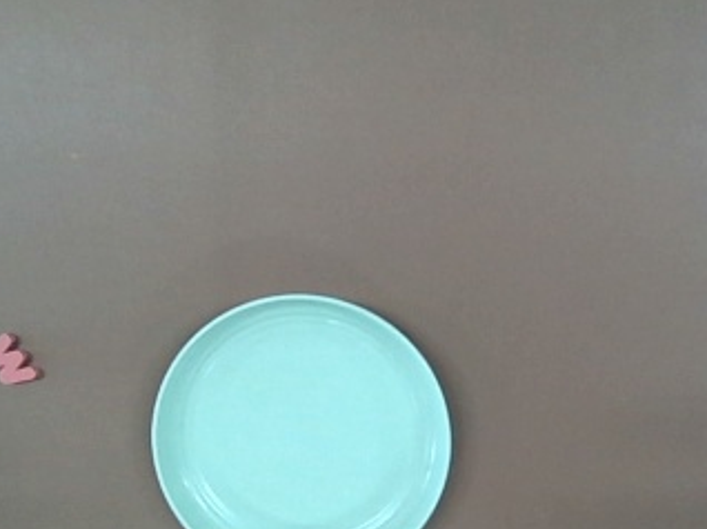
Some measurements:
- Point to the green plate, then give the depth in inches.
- (x=299, y=441), 23.0 inches
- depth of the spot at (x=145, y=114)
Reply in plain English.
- About 22.8 inches.
